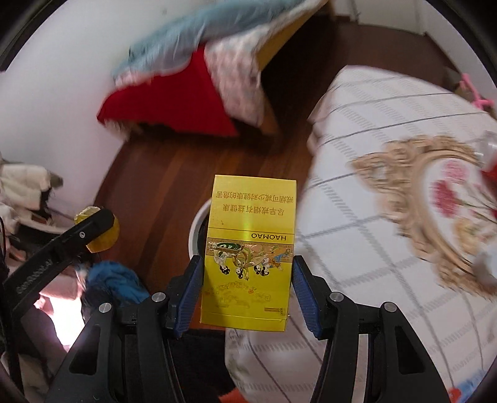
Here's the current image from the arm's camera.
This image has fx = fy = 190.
[request] Imagine arms parked at each side of the frame. Which arm, right or left, would need to stretch less to reach the white checked cloth at (347, 245)?
[A] right
[B] left
[reply] [A]
[request] If the white checked cloth at (347, 245) were pushed to the right in the image, would it end up nearer the photo's centre?
[A] no
[B] yes
[reply] [A]
